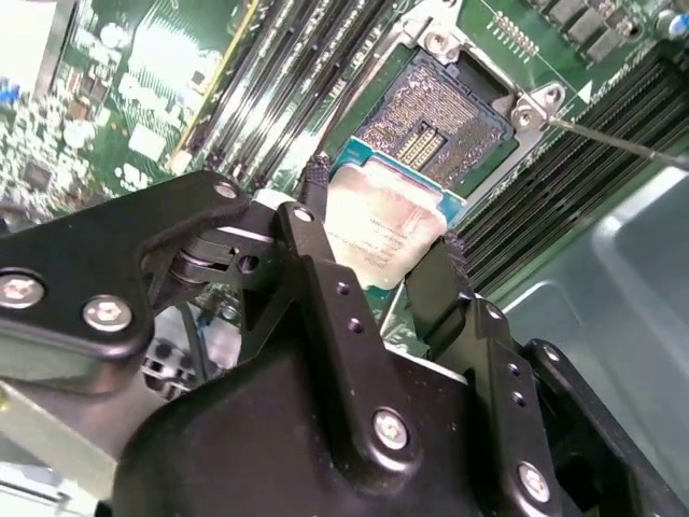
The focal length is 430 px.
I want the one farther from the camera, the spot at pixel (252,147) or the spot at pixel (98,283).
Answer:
the spot at pixel (252,147)
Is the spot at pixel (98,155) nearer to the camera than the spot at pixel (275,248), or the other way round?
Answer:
the spot at pixel (275,248)
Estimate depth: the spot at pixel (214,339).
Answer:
11in
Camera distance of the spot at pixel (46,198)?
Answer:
8in
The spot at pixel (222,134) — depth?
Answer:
7in
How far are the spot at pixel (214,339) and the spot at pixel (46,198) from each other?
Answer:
5in
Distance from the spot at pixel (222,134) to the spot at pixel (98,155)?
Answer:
2in
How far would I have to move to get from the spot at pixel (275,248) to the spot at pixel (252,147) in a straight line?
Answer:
4in
